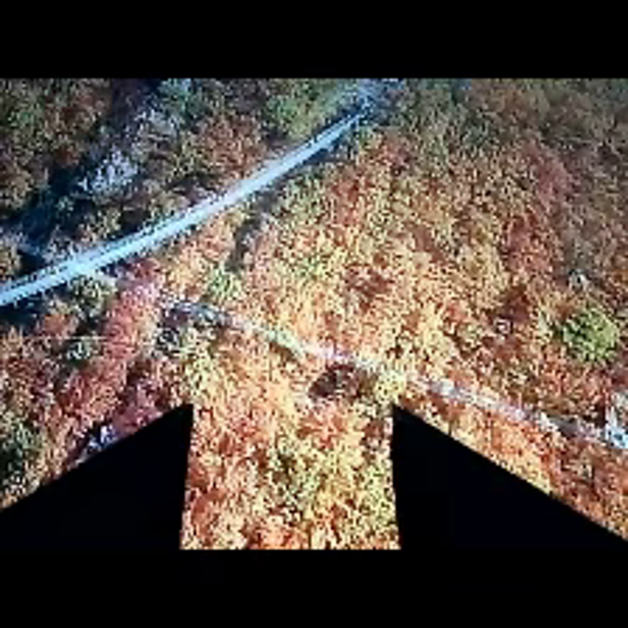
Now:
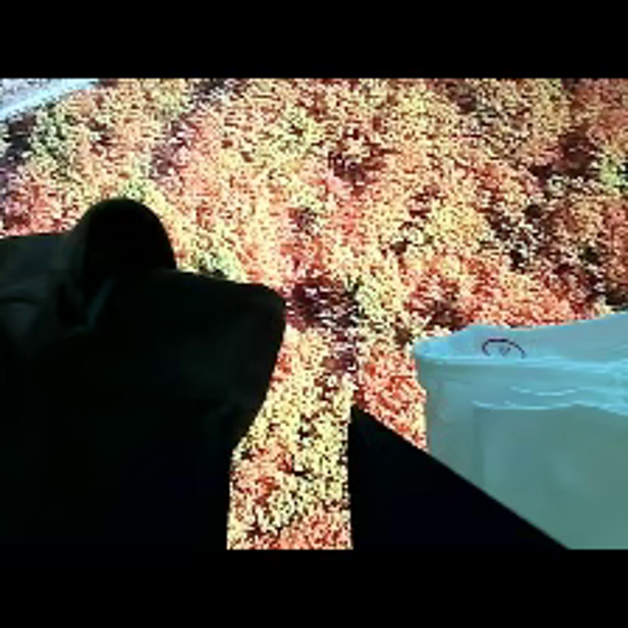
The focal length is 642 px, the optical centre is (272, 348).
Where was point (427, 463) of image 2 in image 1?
on the gripper
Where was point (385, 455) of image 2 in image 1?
on the gripper
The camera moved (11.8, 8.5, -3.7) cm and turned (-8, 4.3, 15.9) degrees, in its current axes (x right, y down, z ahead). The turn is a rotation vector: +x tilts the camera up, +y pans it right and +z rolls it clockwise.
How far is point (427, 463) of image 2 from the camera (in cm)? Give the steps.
Same point in image 1: it moves with the camera, so can't triangulate
Estimated depth ≈ 12.7 cm
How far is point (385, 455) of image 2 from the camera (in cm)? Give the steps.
Same point in image 1: it moves with the camera, so can't triangulate
Estimated depth ≈ 13.3 cm
